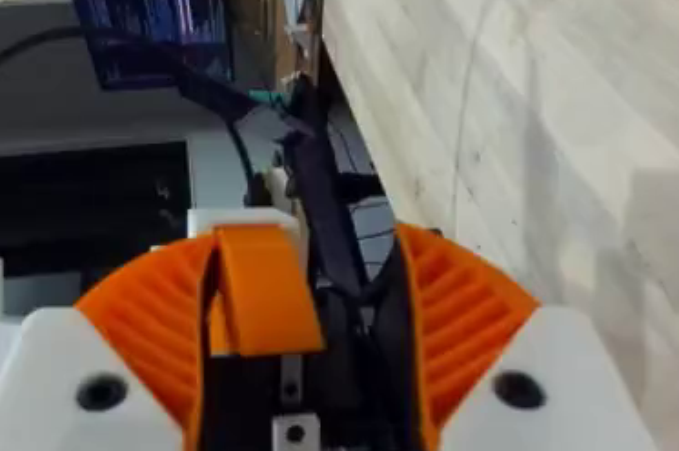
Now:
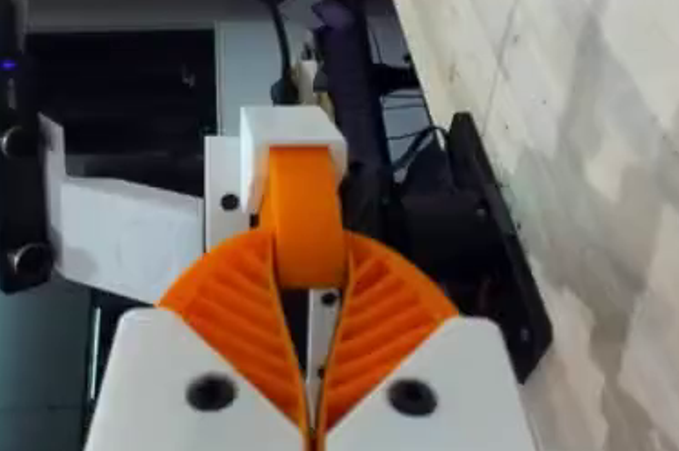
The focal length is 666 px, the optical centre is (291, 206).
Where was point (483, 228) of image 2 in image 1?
hidden
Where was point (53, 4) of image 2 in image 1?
[25, 128]
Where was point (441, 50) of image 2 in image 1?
[403, 164]
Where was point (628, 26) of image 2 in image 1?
[589, 145]
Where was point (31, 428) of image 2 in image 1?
out of view
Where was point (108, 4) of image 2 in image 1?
[79, 124]
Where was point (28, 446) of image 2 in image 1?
out of view
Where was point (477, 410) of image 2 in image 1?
on the gripper
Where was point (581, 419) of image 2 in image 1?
out of view
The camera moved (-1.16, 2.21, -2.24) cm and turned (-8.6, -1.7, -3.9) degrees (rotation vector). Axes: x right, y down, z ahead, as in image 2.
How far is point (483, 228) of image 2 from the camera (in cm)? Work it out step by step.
In image 1: hidden, so can't triangulate
Depth: about 45.2 cm
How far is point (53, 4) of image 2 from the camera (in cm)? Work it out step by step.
In image 1: (25, 128)
Lens distortion: small
With the camera's turn undone = (25, 128) rotated by (8.6, 1.7, 3.9) degrees = (49, 8)
Parallax in x = 49 - 53 = -4 px, too small to triangulate
Depth: about 345.8 cm
